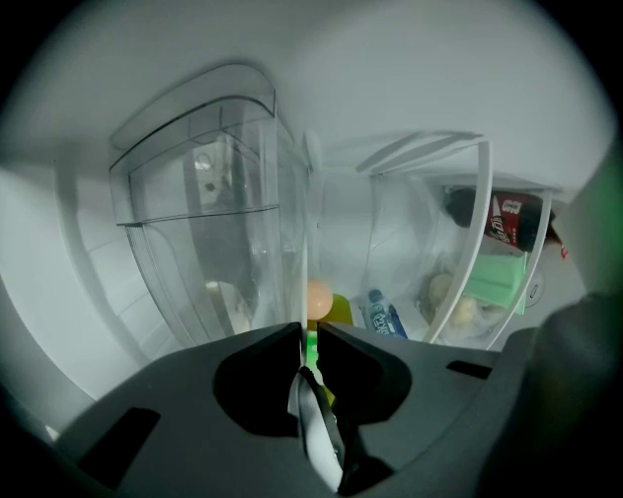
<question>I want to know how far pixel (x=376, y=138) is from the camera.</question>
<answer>132 millimetres</answer>
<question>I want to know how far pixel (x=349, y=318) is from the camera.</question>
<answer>312 millimetres</answer>
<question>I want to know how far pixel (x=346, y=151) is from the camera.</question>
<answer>187 millimetres</answer>
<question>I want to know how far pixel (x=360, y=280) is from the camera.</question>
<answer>428 millimetres</answer>
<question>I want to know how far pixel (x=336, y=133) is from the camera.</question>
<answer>130 millimetres</answer>
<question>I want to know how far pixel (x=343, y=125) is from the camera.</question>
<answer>111 millimetres</answer>
